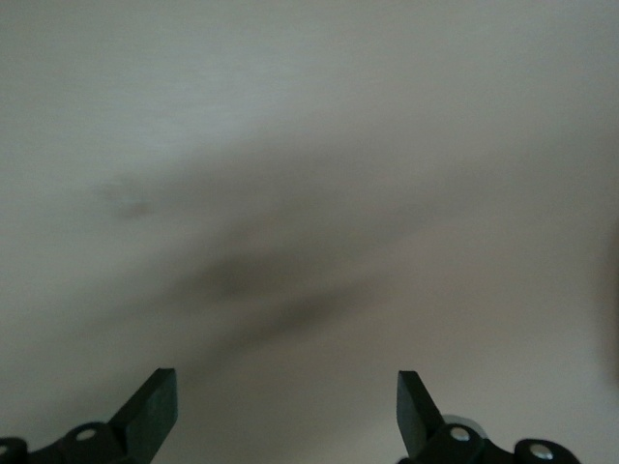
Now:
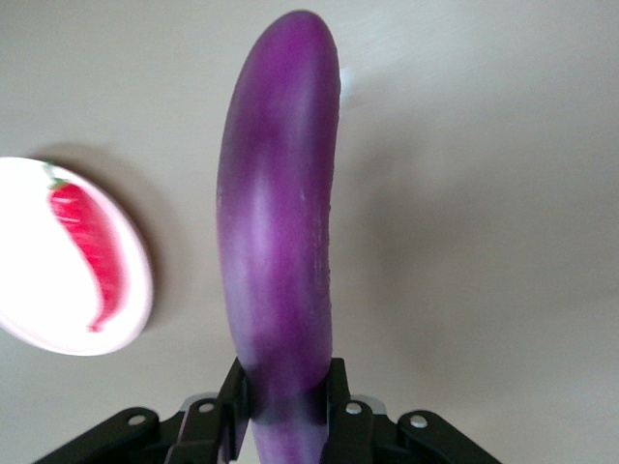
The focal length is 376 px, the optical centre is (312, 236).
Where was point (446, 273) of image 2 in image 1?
[248, 382]
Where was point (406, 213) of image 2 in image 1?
[203, 326]
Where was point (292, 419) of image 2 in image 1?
moved
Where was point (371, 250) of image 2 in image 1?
[167, 367]
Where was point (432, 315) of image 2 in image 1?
[238, 426]
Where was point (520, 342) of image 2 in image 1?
[323, 439]
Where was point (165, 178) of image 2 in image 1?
out of view
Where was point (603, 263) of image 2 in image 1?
[383, 359]
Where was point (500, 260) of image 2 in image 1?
[298, 365]
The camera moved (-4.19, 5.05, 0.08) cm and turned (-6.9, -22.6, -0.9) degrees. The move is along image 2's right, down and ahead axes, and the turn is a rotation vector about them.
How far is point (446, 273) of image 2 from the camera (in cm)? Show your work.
Match in image 1: (248, 382)
Lens distortion: small
Corrected for the turn = (248, 382) rotated by (6.9, 22.6, 0.9) degrees = (396, 333)
Parallax in y = 333 - 273 = 60 px
Pixels from centre = 333 - 236 = 97 px
Depth = (focal length * move down - pixels from centre * move ahead) / parallax = (376 * 5.05 - 97 * 0.08) / 60 = (1898.8 - 7.76) / 60 = 1891.04 / 60 = 31.5 cm
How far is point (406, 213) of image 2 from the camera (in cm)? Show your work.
Match in image 1: (203, 326)
Lens distortion: small
Corrected for the turn = (203, 326) rotated by (6.9, 22.6, 0.9) degrees = (354, 276)
Parallax in y = 276 - 213 = 63 px
Pixels from centre = 276 - 236 = 40 px
Depth = (focal length * move down - pixels from centre * move ahead) / parallax = (376 * 5.05 - 40 * 0.08) / 63 = (1898.8 - 3.2) / 63 = 1895.6 / 63 = 30.1 cm
